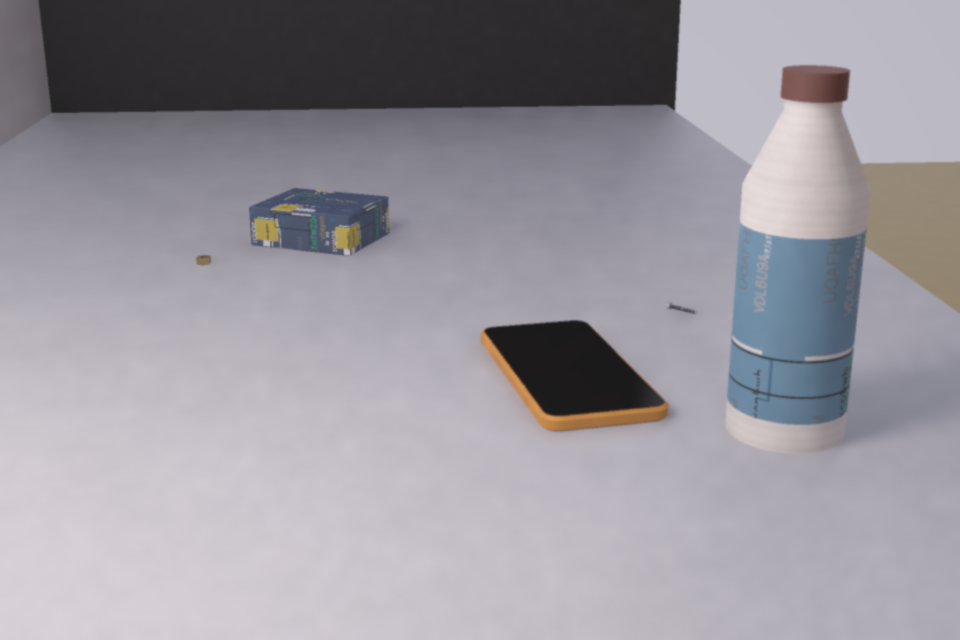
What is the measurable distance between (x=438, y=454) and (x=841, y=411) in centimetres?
19.6

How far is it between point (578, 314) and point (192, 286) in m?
0.269

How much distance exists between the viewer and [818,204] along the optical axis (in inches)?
21.43

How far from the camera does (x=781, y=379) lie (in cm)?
57.4

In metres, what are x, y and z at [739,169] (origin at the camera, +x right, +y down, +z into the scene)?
(0.257, -0.149, 1.201)

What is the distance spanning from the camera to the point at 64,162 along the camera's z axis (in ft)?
4.049

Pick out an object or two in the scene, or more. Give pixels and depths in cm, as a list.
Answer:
- box (319, 221): 90.8 cm
- bottle (799, 272): 55.6 cm

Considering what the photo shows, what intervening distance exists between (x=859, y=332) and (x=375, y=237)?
1.243ft

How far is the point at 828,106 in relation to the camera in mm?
547

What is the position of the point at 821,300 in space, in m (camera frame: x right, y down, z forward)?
(0.157, -0.009, 0.559)

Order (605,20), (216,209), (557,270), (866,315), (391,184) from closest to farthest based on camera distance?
(866,315) → (557,270) → (216,209) → (391,184) → (605,20)

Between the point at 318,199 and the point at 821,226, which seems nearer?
the point at 821,226

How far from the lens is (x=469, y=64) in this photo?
5.059 feet

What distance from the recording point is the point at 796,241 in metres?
0.552

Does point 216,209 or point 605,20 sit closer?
point 216,209

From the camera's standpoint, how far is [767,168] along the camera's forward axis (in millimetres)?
557

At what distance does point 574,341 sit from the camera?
70.9 centimetres

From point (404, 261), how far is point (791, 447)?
38.8 cm
